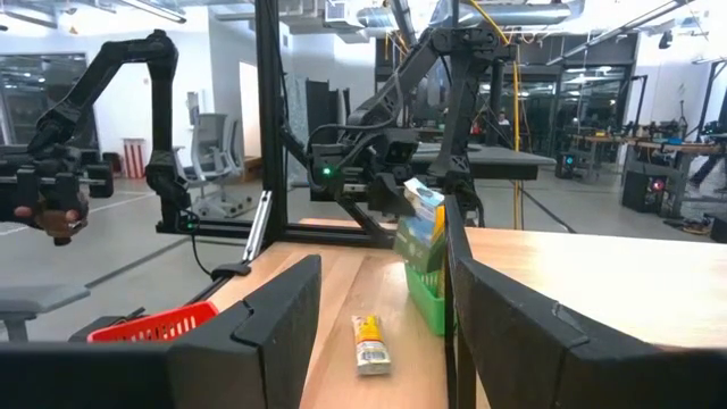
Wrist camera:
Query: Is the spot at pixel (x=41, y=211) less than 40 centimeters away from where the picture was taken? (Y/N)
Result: N
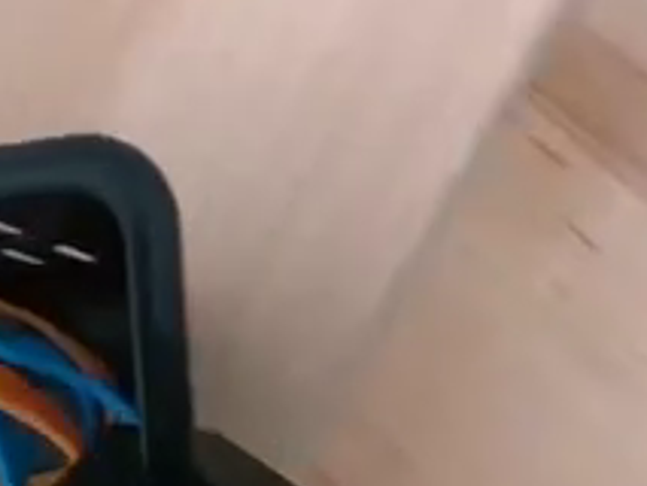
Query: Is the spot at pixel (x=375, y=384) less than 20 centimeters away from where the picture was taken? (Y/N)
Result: N
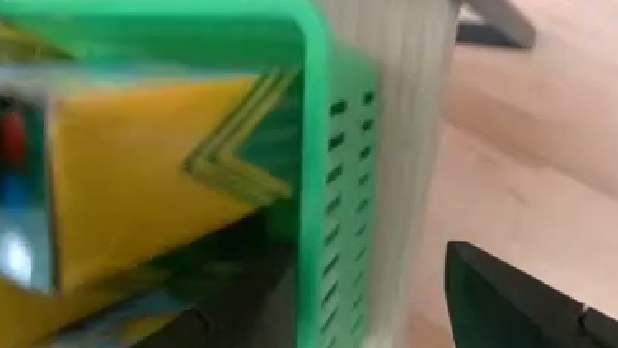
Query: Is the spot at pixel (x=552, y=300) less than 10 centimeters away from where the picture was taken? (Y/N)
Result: Y
